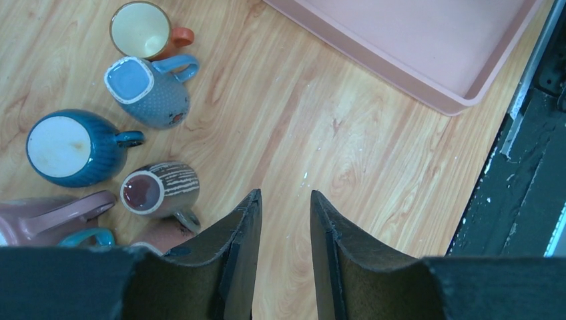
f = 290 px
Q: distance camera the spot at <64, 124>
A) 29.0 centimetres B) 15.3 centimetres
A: A
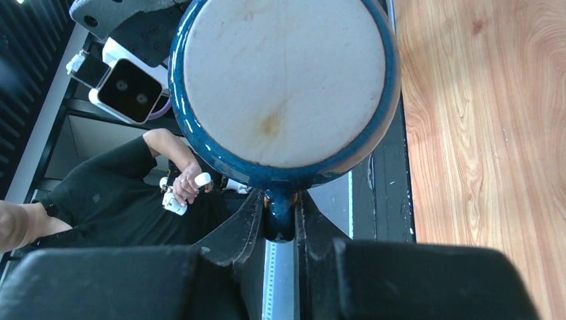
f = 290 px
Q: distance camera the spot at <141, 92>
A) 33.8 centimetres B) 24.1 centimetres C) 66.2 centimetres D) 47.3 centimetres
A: B
